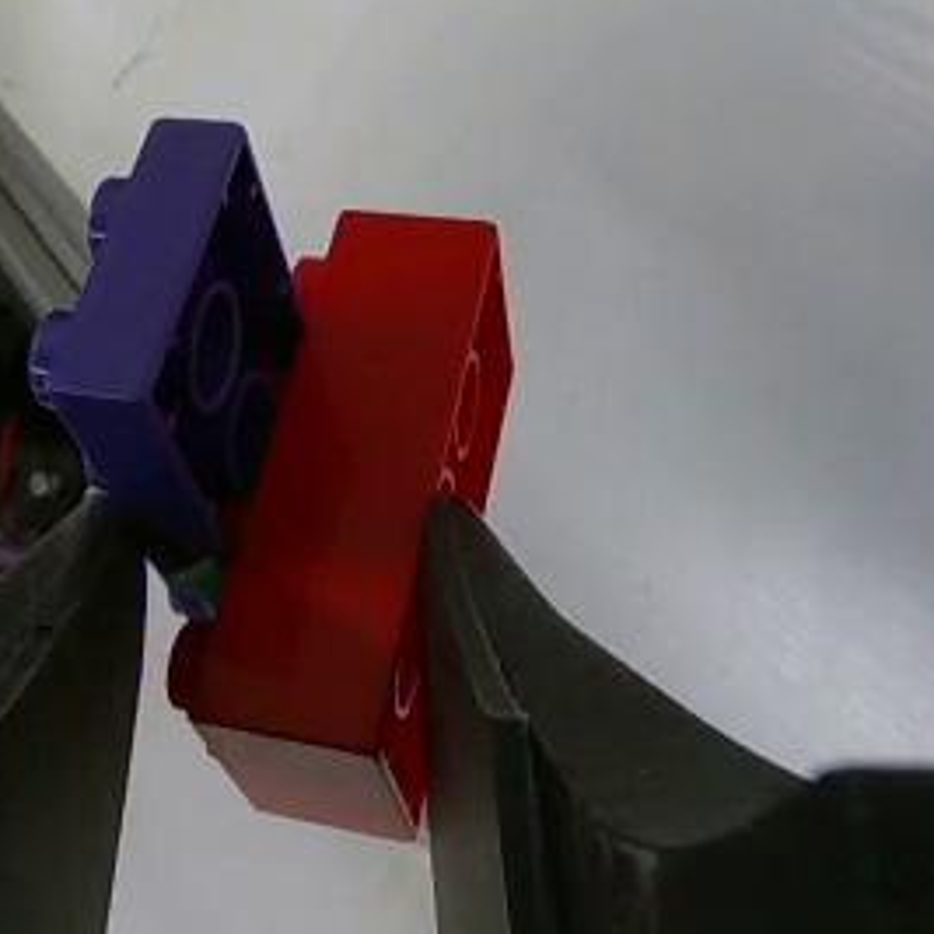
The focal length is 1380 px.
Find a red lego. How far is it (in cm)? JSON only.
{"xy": [299, 690], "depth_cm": 12.9}
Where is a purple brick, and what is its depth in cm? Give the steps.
Location: (176, 348)
Edge pixels: (110, 494), (251, 154)
Size in the image = √((251 - 110)² + (494 - 154)²) = 368 px
Physical size ≈ 3.4 cm
Distance from the camera = focal length · physical size / size in the image = 1380 · 3.4 / 368 = 12.8 cm
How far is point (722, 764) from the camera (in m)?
0.075
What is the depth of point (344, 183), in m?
0.467
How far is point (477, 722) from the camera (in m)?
0.088
